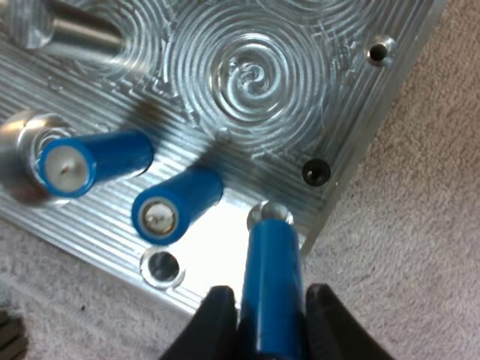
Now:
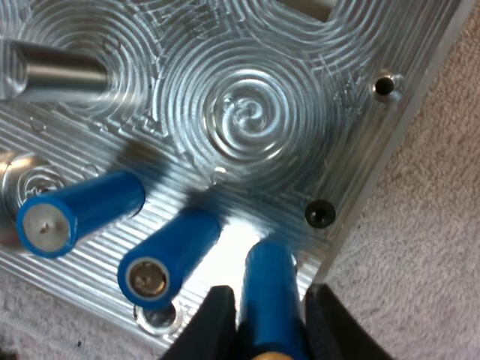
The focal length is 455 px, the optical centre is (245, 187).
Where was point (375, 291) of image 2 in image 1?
[366, 258]
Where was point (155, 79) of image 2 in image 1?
[166, 42]
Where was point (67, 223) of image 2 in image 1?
[86, 165]
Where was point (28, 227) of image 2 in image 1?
[49, 169]
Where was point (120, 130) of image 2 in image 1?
[131, 91]
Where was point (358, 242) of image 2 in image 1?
[351, 211]
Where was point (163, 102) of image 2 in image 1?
[173, 64]
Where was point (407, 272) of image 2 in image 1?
[397, 240]
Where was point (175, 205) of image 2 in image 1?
[181, 163]
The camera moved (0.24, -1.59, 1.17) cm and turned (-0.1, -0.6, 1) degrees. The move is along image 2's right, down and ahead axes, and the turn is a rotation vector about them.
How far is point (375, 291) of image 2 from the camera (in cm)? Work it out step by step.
Same point in image 1: (366, 258)
Lens distortion: small
Without the rotation = (366, 258) rotated by (0.1, 0.6, -1) degrees = (372, 255)
Disparity in y = 255 - 291 = -36 px
Pixels from centre = 255 - 187 = 68 px
Depth = (focal length · move down - pixels from centre · move ahead) / disparity = (455 · (-1.59) - 68 · 1.17) / (-36) = (-723.45 - 79.56) / (-36) = -803.01 / (-36) = 22.3 cm
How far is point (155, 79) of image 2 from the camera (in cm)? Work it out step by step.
Same point in image 1: (166, 42)
Lens distortion: small
Without the rotation = (166, 42) rotated by (0.1, 0.6, -1) degrees = (168, 43)
Disparity in y = 43 - 79 = -36 px
Pixels from centre = 43 - 187 = -144 px
Depth = (focal length · move down - pixels from centre · move ahead) / disparity = (455 · (-1.59) - (-144) · 1.17) / (-36) = (-723.45 - (-168.48)) / (-36) = -554.97 / (-36) = 15.4 cm
